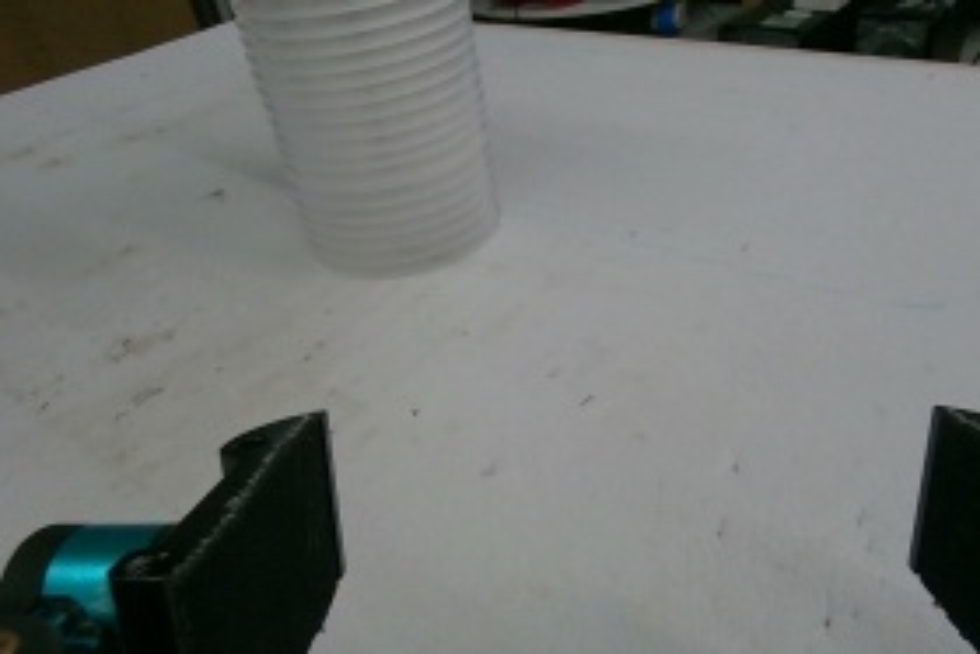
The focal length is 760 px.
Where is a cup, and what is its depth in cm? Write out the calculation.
Pixel: (372, 145)
Endpoints: (277, 145), (487, 108)
Apparent size = √((487 - 277)² + (145 - 108)²) = 213 px
Real size ≈ 6.9 cm
Distance = focal length · real size / apparent size = 760 · 6.9 / 213 = 24.6 cm
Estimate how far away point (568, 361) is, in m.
0.208
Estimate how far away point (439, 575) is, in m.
0.157
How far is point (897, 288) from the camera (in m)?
0.217
